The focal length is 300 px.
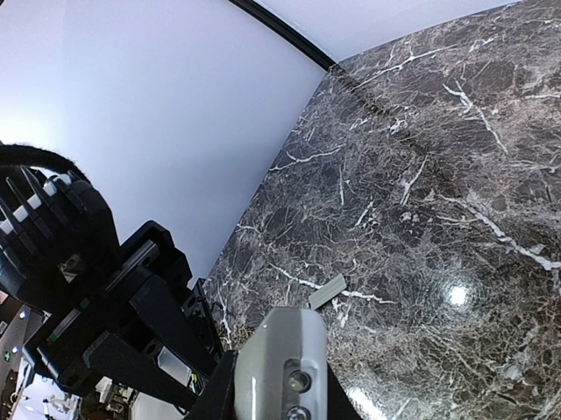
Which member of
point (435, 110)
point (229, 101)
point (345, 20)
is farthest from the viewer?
point (229, 101)

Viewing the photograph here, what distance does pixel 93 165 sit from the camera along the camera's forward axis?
0.646 meters

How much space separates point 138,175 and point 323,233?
496 mm

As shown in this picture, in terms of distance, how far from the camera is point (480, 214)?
0.231m

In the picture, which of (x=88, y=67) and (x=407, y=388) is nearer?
(x=407, y=388)

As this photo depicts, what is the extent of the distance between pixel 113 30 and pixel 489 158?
831 millimetres

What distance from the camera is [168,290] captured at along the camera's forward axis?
0.422ft

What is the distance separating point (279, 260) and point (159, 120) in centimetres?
46.4

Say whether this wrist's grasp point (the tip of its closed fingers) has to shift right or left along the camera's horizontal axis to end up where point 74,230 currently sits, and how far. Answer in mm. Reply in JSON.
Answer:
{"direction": "left", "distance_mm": 48}

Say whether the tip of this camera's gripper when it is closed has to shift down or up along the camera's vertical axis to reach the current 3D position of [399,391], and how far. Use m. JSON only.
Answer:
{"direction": "down", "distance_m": 0.106}

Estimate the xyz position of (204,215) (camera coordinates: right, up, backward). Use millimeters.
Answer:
(-174, -13, -763)

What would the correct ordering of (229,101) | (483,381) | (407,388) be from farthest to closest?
(229,101) → (407,388) → (483,381)

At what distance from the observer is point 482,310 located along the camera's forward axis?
190mm

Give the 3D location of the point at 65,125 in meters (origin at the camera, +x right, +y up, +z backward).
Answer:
(-0.514, 0.212, -0.604)

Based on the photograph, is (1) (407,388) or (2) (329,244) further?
(2) (329,244)

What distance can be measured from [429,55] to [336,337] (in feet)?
1.474

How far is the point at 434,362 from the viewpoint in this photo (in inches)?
7.97

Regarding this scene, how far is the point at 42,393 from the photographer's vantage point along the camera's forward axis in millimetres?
2339

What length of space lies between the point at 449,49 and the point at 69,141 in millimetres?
819

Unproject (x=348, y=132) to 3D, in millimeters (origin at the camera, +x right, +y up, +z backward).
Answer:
(136, 140, -513)

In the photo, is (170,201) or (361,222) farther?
(170,201)

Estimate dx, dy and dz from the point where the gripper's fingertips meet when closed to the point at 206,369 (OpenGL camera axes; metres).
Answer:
(-0.029, -0.018, -0.024)

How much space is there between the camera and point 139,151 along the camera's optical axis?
683 millimetres

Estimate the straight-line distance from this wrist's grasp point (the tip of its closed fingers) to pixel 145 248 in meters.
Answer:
0.090

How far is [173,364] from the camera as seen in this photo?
0.630m

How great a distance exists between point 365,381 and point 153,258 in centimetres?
22.9

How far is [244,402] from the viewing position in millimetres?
57
